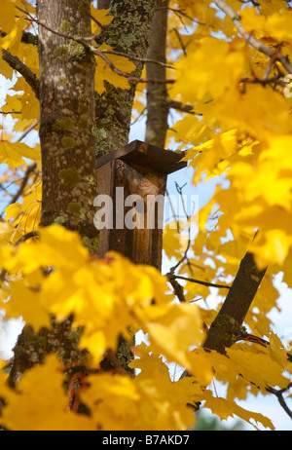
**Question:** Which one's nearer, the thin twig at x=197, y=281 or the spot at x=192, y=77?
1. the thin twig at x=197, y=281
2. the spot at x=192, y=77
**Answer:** 2. the spot at x=192, y=77

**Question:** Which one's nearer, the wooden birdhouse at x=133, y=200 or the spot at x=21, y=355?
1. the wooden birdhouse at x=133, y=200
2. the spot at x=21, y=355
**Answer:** 2. the spot at x=21, y=355

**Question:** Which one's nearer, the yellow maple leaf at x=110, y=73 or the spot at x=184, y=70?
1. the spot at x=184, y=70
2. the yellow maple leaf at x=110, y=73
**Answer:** 1. the spot at x=184, y=70

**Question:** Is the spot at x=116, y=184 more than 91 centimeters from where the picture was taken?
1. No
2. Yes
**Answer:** 2. Yes

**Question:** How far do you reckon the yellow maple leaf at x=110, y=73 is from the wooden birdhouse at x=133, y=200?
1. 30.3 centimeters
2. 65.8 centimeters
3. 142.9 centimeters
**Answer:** 1. 30.3 centimeters

